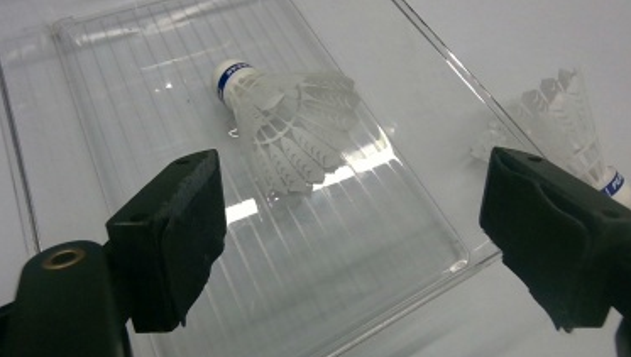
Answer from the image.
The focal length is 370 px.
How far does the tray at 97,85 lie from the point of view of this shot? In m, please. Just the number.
0.223

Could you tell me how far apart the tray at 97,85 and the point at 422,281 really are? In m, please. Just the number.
0.216

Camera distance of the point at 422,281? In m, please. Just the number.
0.179

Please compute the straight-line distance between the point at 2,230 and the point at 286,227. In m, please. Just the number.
0.136

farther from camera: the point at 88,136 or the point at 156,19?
point at 156,19

